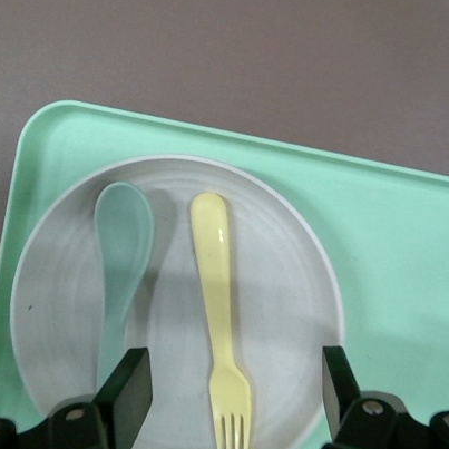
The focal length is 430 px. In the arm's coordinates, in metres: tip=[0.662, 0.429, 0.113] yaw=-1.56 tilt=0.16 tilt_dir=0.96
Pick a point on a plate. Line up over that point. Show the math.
Plate: pixel (288, 313)
Going straight down, the gripper lands at: (267, 302)
Error right in the image ~ 0.012 m
Error up in the image ~ -0.007 m
Image right, in the arm's axes = (cos(yaw), sin(yaw)) = (cos(-1.56), sin(-1.56)) = (0.011, -1.000)
Image up, in the arm's axes = (-sin(yaw), cos(yaw)) = (1.000, 0.011)
Move = error right * image right + error up * image up = 0.012 * (0.011, -1.000) + (-0.007) * (1.000, 0.011) = (-0.007, -0.012) m
Target = tip + move = (0.662, 0.429) + (-0.007, -0.012) = (0.655, 0.417) m
Distance to move = sqrt((-0.007)**2 + (-0.012)**2) = 0.014 m
Lined up before the move (within 0.02 m)? 0.014 < 0.02, so yes
